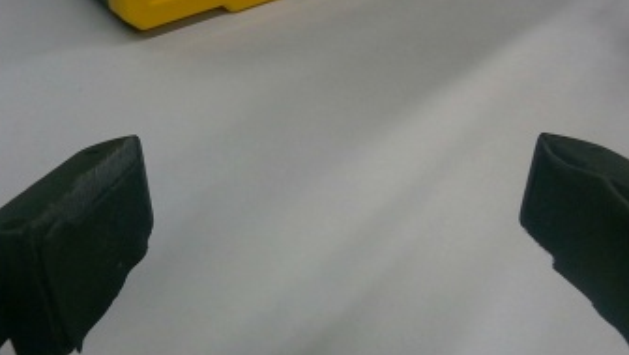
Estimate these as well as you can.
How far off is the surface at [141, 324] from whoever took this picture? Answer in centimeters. 14.2 centimeters
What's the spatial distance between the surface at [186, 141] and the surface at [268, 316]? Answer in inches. 3.8 inches
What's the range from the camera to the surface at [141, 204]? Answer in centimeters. 8.3 centimeters
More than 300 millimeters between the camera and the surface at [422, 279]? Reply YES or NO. NO
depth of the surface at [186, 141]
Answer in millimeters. 199 millimeters
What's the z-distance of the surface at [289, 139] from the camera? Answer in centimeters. 21.3 centimeters
